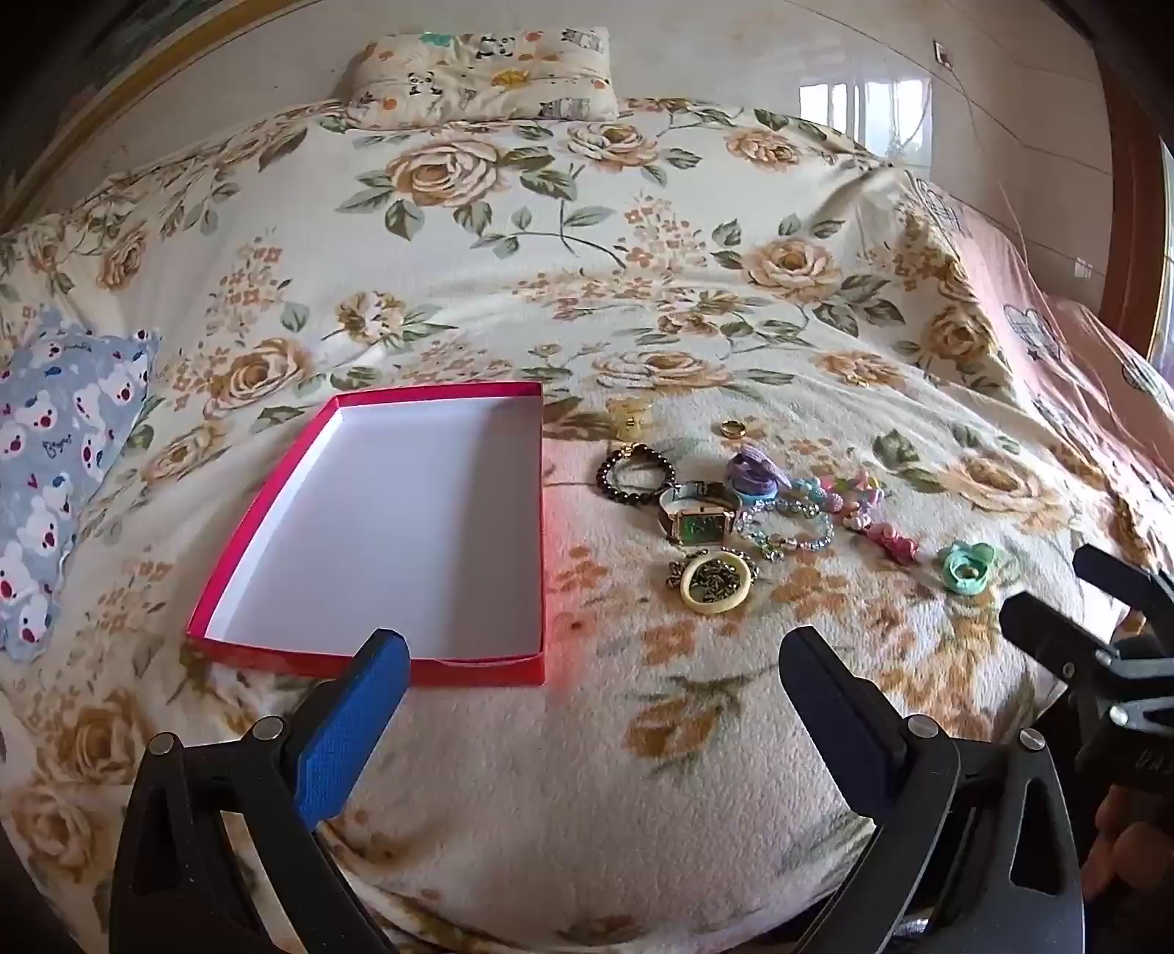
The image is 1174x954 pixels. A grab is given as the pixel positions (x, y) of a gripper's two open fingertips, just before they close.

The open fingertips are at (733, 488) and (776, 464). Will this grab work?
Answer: Yes

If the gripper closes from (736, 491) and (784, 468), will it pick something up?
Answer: Yes

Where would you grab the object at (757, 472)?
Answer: [[739, 442], [777, 514]]

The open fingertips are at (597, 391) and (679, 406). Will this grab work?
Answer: No

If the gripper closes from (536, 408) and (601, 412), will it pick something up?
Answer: No

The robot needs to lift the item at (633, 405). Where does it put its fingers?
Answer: [[602, 419], [659, 409]]

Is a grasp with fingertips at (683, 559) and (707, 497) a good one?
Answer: Yes

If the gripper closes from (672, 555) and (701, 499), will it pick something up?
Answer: Yes

